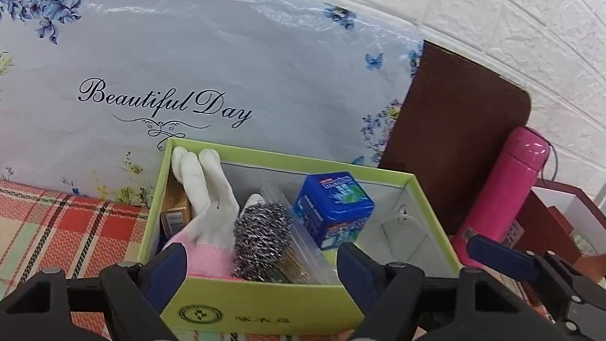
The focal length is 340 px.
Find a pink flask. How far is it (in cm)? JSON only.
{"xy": [524, 155], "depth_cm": 33.3}
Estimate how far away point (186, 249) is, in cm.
26.2
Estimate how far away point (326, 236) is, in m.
0.303
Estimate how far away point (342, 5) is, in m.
0.293
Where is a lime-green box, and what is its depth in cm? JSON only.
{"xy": [403, 228], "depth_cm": 37.6}
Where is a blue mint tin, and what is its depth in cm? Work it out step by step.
Position in the image: (334, 207)
Endpoints: (305, 226), (361, 187)
Span in pixels = √((361 − 305)² + (226 − 187)²) = 68 px
Actual span ≈ 6.4 cm
Distance = focal length × actual span ÷ span in pixels = 340 × 6.4 ÷ 68 = 32.0 cm
